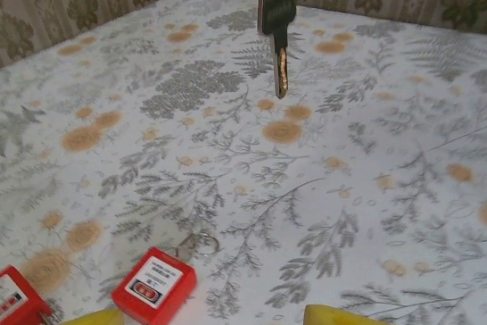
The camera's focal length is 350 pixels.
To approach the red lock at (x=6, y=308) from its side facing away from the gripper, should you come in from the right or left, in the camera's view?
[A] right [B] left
[B] left
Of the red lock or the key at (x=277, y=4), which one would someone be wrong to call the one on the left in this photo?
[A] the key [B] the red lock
[A] the key
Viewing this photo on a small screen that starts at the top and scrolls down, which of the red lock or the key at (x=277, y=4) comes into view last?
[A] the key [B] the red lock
[B] the red lock
